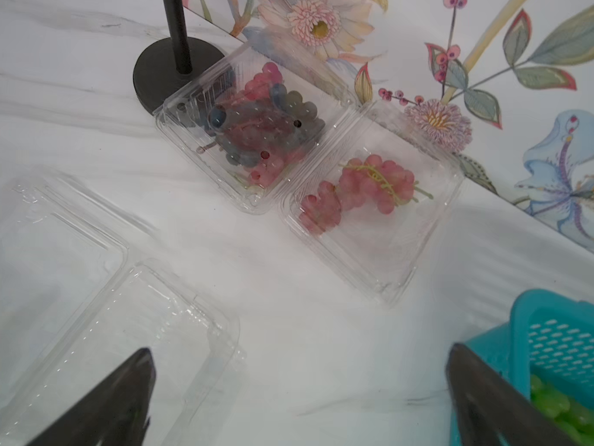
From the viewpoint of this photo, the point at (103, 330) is 25 cm away.
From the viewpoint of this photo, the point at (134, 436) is 9 cm away.
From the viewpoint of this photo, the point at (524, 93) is 29 cm away.
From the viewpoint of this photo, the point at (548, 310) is 23 cm away.
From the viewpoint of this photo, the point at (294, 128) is 28 cm away.
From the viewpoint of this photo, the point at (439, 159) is 39 cm away.
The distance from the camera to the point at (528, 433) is 7 cm.
